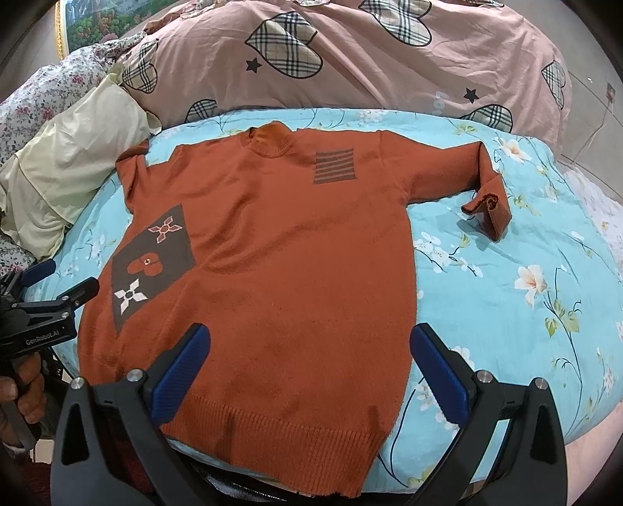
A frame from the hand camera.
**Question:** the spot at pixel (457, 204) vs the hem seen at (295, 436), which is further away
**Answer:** The spot at pixel (457, 204)

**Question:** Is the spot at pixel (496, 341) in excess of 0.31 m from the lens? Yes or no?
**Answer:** No

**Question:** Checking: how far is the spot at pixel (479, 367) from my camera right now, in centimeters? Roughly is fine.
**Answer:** 16 cm

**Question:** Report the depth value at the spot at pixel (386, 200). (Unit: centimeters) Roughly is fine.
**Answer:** 31 cm

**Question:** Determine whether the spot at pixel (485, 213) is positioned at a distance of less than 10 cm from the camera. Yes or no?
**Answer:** No

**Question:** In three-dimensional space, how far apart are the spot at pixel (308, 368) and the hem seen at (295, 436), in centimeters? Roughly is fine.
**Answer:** 6 cm

